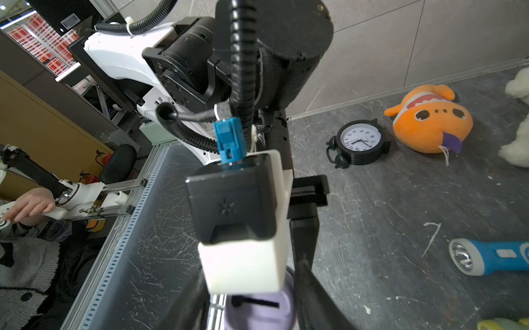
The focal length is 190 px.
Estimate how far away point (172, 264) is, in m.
0.50
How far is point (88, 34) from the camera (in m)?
0.25
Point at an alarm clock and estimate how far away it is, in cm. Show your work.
Position in the image: (361, 143)
Endpoints: (345, 124), (366, 164)
Apparent size = √((366 - 345)² + (164 - 124)²) = 45 px
True size ≈ 10.8 cm
Distance = focal length × true size / apparent size = 190 × 10.8 / 45 = 45.6 cm
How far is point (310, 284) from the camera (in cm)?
7.7
